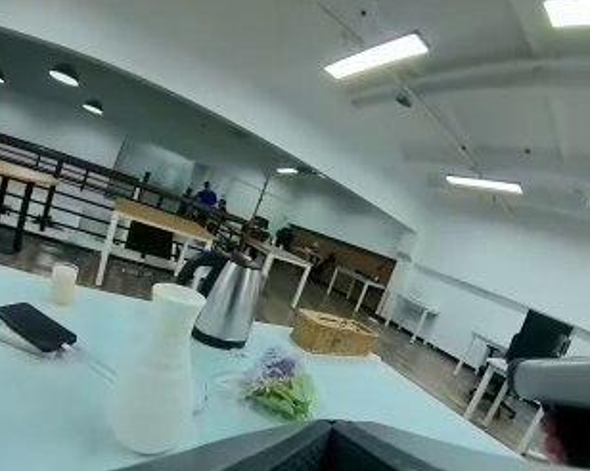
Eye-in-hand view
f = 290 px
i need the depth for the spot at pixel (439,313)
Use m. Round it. around 4.74 m
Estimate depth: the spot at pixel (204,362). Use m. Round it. around 0.54 m
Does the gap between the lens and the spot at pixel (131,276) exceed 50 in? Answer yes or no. yes
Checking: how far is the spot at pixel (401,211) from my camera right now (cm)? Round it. around 531 cm
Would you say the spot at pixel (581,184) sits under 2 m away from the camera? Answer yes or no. no
